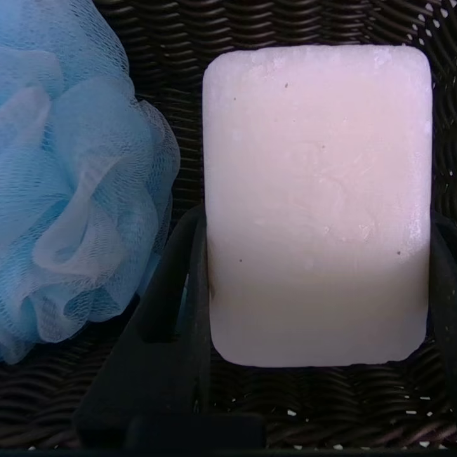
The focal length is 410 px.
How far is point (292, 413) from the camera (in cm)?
14.2
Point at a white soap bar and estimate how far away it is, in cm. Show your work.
Position in the image: (317, 110)
Opposite edges: (316, 46), (321, 364)
Size in the image = sqrt((321 - 316)^2 + (364 - 46)^2) = 318 px
Actual size ≈ 8.7 cm
Depth = focal length * actual size / size in the image = 410 * 8.7 / 318 = 11.2 cm
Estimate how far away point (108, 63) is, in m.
0.150
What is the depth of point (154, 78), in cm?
22.6
